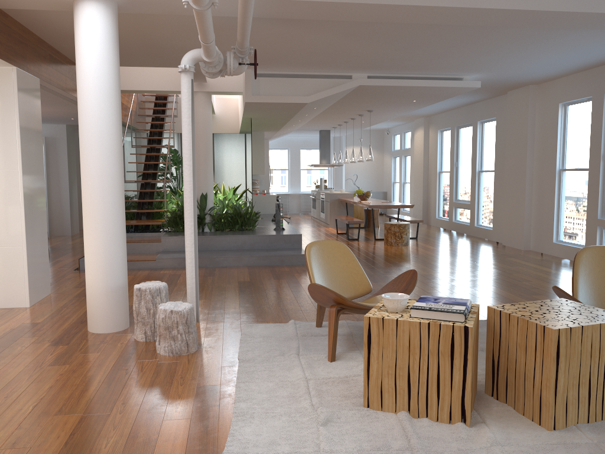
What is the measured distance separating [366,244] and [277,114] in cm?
284

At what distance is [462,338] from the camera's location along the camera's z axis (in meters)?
2.59

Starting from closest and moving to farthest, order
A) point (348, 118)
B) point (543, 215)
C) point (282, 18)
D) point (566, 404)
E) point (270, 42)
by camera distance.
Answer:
point (566, 404) → point (282, 18) → point (270, 42) → point (543, 215) → point (348, 118)

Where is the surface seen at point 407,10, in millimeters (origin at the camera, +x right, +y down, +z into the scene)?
(877, -1806, 4382)

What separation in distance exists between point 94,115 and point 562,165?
6.89m

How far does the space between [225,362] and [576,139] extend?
6.59 m

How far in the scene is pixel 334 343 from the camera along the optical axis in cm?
356

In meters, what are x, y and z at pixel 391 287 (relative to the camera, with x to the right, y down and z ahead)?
(0.69, 0.47, 4.05)

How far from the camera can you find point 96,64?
4.02 meters

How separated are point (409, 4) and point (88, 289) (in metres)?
3.47

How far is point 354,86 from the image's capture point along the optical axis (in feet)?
24.2

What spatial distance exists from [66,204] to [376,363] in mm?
10061

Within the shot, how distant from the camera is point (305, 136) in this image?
17.0 metres

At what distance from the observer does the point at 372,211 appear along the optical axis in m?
10.1

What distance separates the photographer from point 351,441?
2.49 metres

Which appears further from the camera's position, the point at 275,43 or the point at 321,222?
the point at 321,222

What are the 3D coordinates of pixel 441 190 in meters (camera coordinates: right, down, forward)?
(3.36, -0.89, 12.66)

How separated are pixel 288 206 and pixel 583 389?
14885mm

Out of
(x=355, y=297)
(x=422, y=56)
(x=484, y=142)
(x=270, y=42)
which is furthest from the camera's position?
(x=484, y=142)

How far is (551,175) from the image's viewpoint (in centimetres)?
817

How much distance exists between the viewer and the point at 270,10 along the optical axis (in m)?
4.35

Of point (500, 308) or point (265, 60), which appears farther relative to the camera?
point (265, 60)

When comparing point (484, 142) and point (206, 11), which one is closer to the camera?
point (206, 11)
